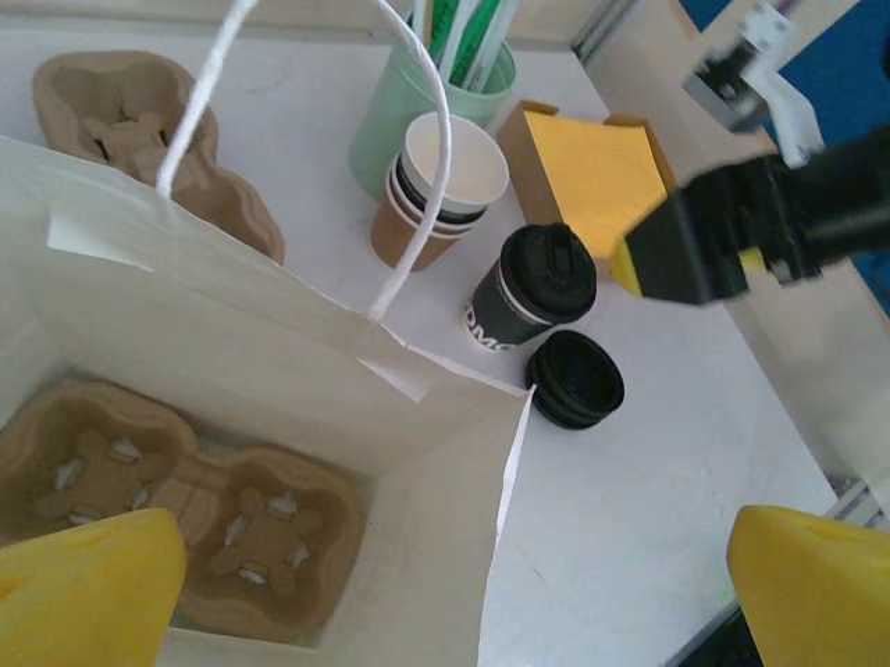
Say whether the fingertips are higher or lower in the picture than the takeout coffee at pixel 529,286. The fingertips are lower in the picture.
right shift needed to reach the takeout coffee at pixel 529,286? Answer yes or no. Yes
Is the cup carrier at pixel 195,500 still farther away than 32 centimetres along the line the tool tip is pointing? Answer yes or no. No
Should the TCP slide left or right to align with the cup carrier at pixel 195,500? Left, I think.
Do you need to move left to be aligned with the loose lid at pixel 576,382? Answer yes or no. No
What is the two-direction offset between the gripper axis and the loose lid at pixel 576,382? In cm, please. The sideways and vertical offset from the gripper's axis to the loose lid at pixel 576,382 is 11.6 centimetres right and 18.7 centimetres down.
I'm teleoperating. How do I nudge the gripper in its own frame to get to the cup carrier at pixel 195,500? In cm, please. The gripper should go 15.9 centimetres left, 16.9 centimetres down and 18.9 centimetres forward.
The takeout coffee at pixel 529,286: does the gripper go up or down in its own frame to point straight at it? Shift down.
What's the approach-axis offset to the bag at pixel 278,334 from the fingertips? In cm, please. Still 13.5 centimetres.
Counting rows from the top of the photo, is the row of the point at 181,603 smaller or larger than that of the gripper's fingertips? The row number is larger for the point at 181,603.
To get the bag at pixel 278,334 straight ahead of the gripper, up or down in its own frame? To aim directly at the bag at pixel 278,334, the end effector must shift, in its own frame, down.
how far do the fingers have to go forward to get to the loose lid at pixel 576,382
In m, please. About 0.365 metres along the axis.
